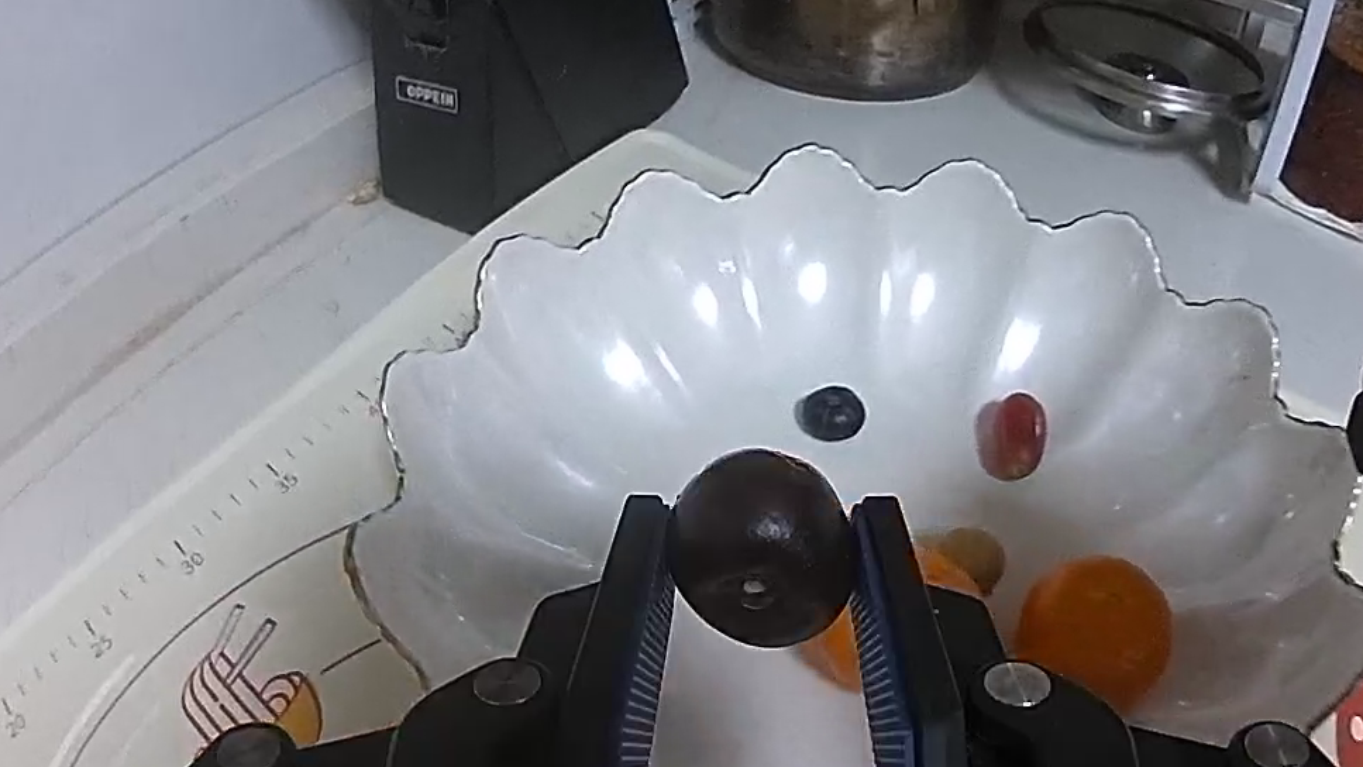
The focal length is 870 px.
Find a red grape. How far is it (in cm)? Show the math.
Location: (1011, 433)
Edge pixels: (1012, 394), (1012, 481)
Apparent size = 481 - 394 = 87 px
Real size ~ 3.1 cm
Distance from the camera = focal length * real size / apparent size = 870 * 3.1 / 87 = 31.0 cm
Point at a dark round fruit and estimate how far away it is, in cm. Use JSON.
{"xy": [757, 564], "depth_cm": 10.9}
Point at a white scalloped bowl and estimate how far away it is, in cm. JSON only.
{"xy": [627, 332], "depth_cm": 30.3}
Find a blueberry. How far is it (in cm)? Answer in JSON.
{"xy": [828, 412], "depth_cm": 29.9}
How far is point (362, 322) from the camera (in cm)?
35.6
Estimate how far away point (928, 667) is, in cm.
8.3
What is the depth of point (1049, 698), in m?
0.076
